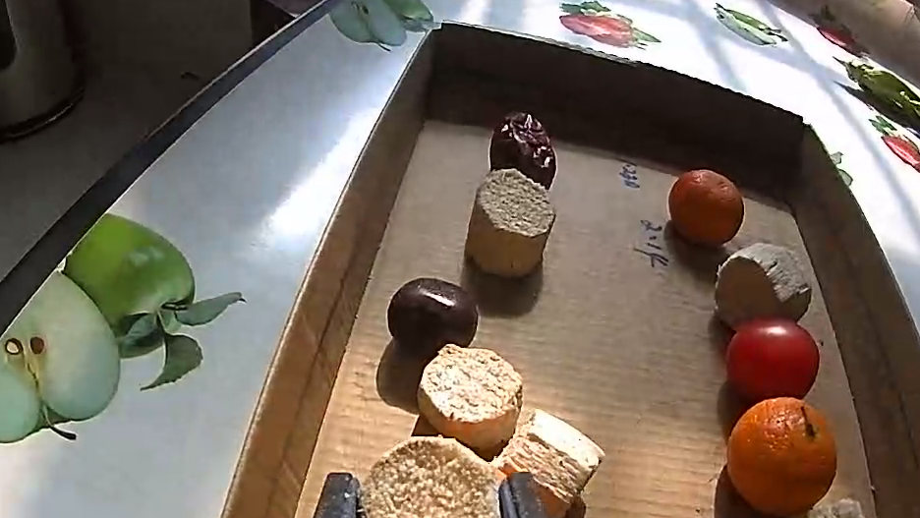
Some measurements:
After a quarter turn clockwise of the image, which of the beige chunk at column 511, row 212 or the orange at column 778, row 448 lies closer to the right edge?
The beige chunk
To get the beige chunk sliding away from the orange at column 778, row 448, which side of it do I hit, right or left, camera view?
Right
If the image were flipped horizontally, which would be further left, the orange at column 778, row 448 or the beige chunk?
The orange
